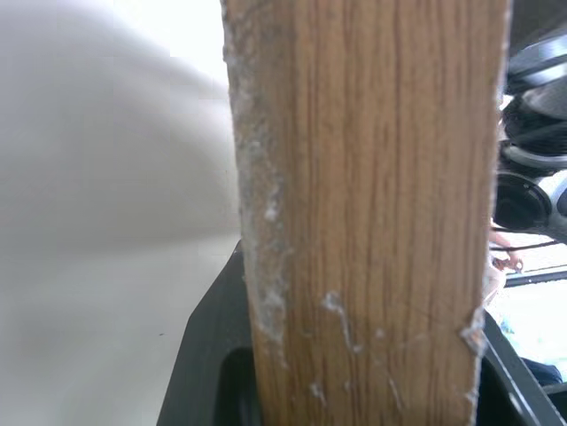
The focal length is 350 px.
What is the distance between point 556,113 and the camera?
271 millimetres

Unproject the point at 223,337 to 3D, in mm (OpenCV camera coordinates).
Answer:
(-11, 22, 63)

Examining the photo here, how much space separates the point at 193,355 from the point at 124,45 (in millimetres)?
157

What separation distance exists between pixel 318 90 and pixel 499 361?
60mm

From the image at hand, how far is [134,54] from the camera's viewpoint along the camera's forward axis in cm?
16.6

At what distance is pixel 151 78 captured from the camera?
171 mm

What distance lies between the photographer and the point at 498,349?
0.220 ft

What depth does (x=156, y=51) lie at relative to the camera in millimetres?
176

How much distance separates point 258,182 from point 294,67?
0.017m

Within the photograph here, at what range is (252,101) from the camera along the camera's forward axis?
5.1 cm

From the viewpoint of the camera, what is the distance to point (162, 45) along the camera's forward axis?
179mm

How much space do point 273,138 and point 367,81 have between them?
0.60 inches

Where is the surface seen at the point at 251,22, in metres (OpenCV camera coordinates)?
(-0.004, -0.026, 0.048)

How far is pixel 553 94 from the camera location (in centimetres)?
26.7

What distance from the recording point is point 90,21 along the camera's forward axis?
5.98 inches

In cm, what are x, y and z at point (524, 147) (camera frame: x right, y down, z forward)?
(20.6, -5.7, 29.4)
